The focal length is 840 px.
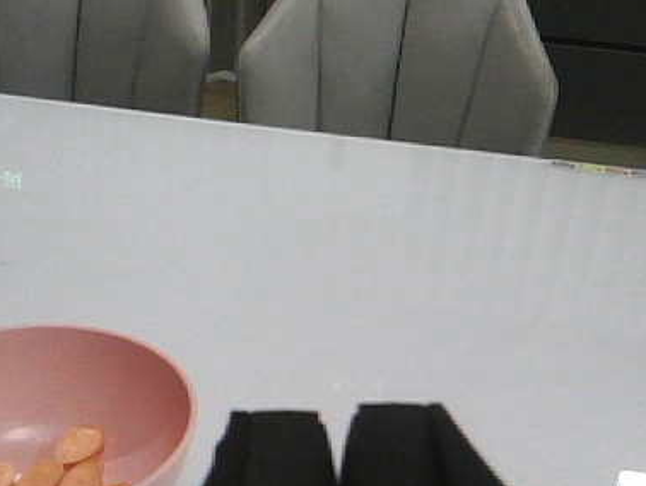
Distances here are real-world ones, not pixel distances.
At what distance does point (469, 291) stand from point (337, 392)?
0.577 feet

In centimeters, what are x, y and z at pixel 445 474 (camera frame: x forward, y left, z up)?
(10.6, -1.5, -2.9)

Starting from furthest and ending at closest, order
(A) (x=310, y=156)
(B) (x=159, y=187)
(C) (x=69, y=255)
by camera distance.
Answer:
1. (A) (x=310, y=156)
2. (B) (x=159, y=187)
3. (C) (x=69, y=255)

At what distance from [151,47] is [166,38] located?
0.136 ft

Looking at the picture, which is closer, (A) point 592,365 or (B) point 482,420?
(B) point 482,420

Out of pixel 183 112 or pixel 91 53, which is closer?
pixel 183 112

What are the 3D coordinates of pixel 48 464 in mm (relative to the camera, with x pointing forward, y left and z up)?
(383, 124, -100)

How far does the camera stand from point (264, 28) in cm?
130.3

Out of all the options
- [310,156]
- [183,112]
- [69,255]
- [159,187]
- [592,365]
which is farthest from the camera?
[183,112]

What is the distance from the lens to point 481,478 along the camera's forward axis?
103mm

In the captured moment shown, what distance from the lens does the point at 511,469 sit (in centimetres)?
43.9

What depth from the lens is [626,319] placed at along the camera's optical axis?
0.612 m

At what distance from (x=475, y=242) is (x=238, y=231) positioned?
200mm

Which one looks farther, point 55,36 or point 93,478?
point 55,36

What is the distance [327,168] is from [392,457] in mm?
728

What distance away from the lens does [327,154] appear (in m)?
0.872

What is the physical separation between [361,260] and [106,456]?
29.7 centimetres

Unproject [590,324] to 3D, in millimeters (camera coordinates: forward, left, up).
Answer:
(597, -189, -57)

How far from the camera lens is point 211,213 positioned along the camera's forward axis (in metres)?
0.704

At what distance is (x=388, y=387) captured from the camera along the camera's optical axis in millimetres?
495

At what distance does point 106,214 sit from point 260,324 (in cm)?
20.2

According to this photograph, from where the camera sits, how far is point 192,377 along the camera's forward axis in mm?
483

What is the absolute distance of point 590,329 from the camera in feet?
1.933
